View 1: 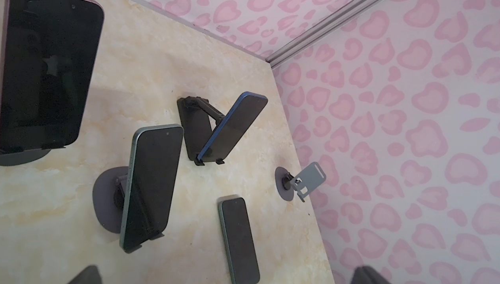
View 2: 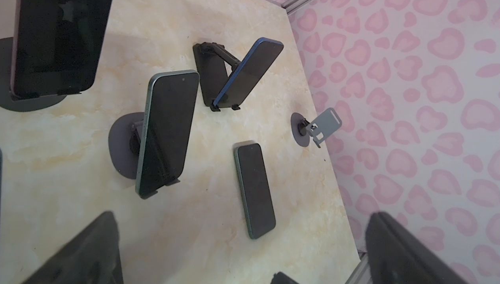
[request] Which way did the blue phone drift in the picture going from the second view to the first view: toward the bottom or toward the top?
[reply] toward the bottom
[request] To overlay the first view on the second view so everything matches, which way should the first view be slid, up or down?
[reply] up
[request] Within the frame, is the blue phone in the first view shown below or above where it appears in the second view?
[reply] below
